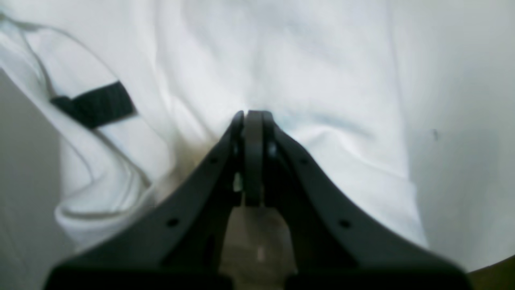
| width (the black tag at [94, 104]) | 2.4 cm |
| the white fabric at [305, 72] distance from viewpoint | 13.2 cm |
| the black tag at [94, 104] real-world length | 4.4 cm |
